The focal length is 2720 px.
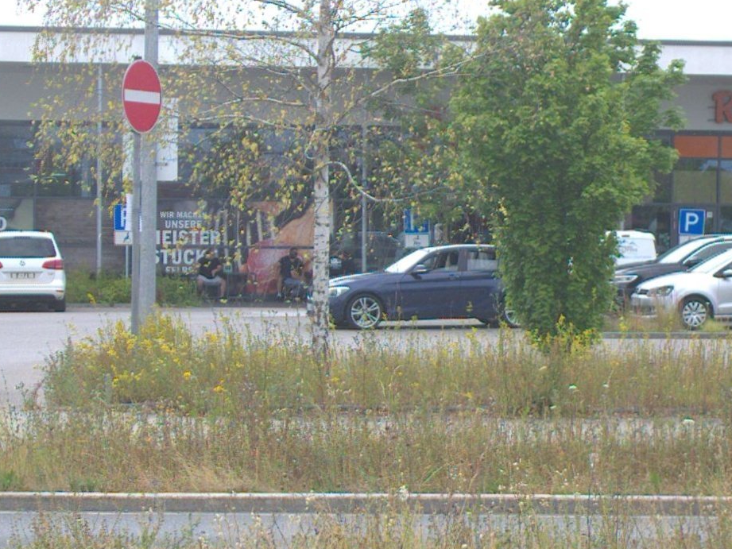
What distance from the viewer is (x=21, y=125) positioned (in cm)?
6846

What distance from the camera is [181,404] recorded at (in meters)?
17.4

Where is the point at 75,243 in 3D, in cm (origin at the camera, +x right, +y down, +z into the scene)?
(-603, -64, 5652)

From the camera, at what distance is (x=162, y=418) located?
17.5 m

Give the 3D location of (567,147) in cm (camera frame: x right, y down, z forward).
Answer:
(211, -132, 2853)

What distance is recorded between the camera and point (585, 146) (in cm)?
2846

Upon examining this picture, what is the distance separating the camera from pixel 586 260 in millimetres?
29312

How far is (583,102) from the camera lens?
94.2 feet

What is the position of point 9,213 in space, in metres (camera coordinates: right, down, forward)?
(-8.96, -1.53, 68.47)

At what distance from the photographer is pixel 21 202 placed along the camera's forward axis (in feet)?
225

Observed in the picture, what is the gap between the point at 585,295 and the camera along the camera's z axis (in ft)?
96.6

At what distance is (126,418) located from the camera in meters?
17.3
